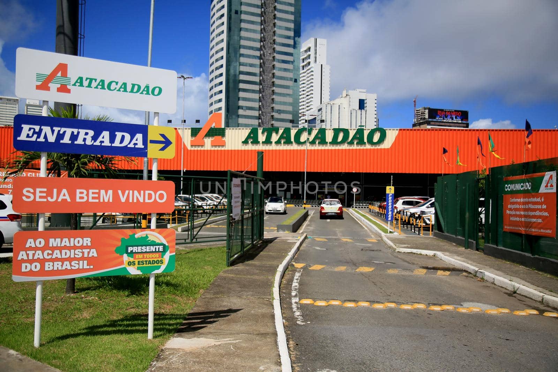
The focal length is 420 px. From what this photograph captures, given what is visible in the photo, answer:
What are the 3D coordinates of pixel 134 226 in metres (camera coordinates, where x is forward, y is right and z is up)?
(13.60, -4.65, -1.30)

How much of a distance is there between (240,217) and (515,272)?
7348mm

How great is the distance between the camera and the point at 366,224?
1178 inches

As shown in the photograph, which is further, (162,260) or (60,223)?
(60,223)

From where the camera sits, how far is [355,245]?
18234 mm

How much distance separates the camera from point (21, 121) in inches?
201

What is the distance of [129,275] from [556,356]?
7391 millimetres

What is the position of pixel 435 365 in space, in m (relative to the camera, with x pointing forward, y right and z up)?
(4.99, 1.85, -2.12)

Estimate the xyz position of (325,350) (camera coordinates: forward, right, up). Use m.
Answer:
(5.46, 0.60, -2.12)

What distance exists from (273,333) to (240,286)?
9.64 feet

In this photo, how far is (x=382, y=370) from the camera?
482 cm

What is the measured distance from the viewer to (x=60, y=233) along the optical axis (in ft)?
16.9

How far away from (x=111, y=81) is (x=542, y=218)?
1040cm

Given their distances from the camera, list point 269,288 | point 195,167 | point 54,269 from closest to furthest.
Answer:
point 54,269 < point 269,288 < point 195,167

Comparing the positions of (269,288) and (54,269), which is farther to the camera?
(269,288)

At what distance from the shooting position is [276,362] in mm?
4828

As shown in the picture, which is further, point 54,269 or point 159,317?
point 159,317

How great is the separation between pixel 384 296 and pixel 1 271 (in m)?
8.06

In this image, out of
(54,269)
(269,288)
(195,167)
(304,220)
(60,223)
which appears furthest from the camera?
(195,167)

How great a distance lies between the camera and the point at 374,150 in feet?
179

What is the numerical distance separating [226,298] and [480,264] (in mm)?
8133

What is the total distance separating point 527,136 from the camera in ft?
76.5

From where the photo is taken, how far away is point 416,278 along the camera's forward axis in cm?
1080
